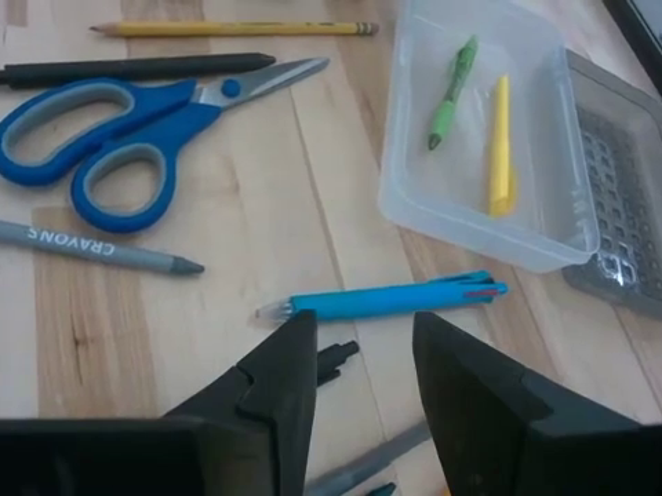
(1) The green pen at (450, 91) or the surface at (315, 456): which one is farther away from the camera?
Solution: The green pen at (450, 91) is further.
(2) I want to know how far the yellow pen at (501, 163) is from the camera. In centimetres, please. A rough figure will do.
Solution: Around 30 centimetres.
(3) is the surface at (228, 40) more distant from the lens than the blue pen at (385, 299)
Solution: yes
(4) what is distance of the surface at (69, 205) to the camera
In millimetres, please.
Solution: Looks like 188 millimetres.
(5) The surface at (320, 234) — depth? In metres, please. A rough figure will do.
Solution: Approximately 0.23 metres.
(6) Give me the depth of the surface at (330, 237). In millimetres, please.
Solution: Roughly 236 millimetres from the viewpoint.
